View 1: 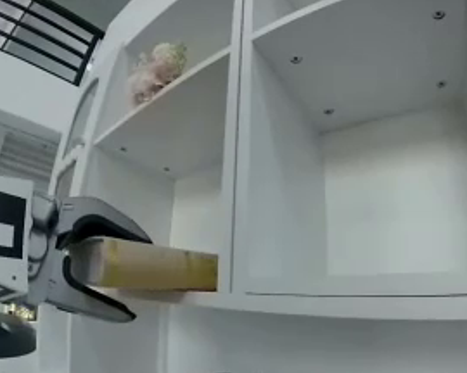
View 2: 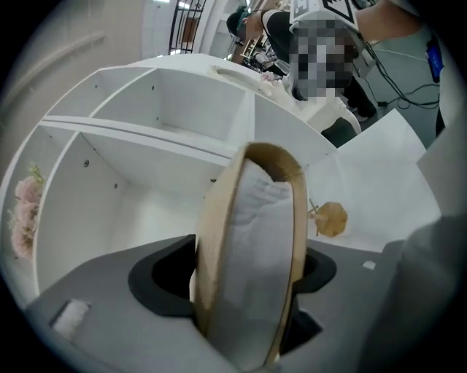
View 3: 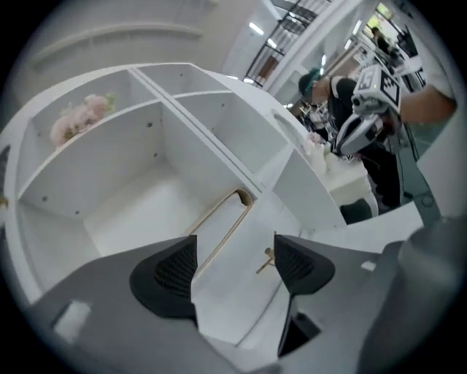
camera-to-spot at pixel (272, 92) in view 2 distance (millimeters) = 773
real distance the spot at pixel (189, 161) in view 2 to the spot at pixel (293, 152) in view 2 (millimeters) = 513
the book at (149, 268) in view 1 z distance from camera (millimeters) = 210
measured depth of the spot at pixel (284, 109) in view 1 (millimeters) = 365
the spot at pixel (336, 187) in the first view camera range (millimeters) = 444
